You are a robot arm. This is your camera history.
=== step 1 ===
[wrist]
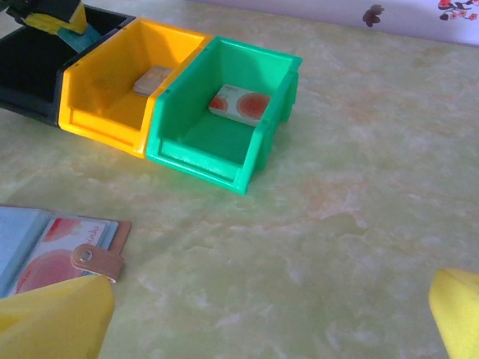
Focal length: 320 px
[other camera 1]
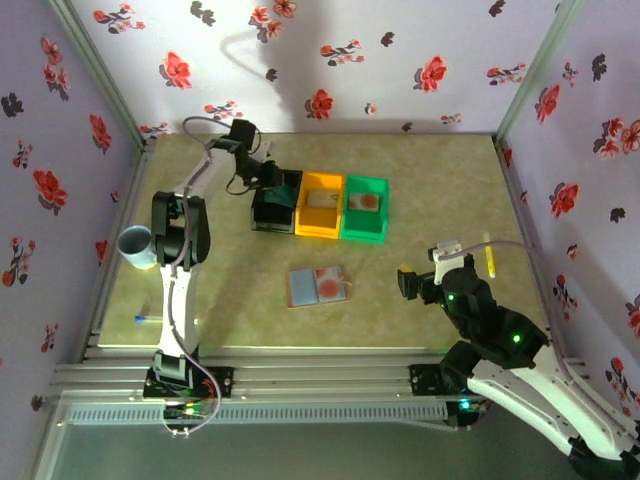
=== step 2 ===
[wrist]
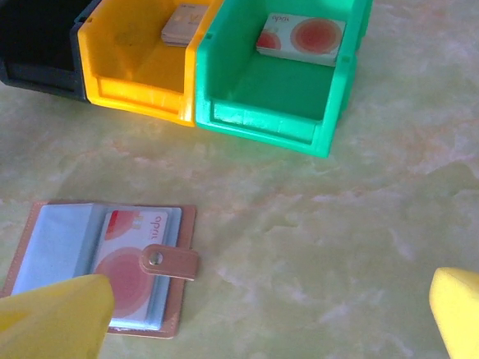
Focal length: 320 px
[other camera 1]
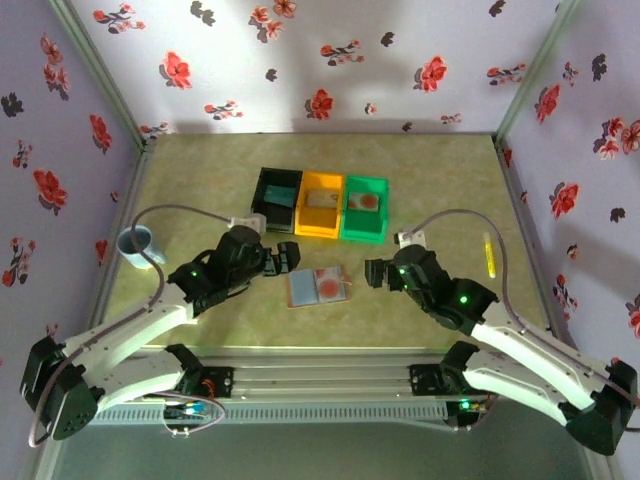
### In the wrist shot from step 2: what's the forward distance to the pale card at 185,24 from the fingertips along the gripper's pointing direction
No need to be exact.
34 centimetres

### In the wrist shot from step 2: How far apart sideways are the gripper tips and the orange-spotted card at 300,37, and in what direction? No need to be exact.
4 centimetres to the right

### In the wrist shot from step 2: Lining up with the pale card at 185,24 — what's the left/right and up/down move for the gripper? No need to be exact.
10 centimetres to the left, then 6 centimetres up

